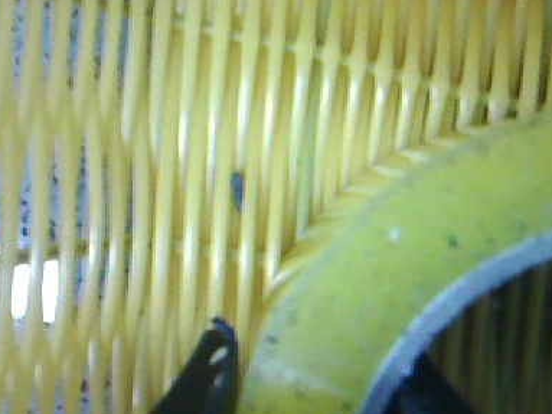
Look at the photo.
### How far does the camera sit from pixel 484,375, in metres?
0.145 metres.

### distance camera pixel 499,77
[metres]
Maybe 0.142 metres.

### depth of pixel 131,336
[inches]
5.7 inches.

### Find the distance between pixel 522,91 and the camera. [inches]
The camera is 5.6 inches from pixel 522,91.

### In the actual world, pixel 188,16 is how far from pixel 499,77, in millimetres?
approx 64 millimetres

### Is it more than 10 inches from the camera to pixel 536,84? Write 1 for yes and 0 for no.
0

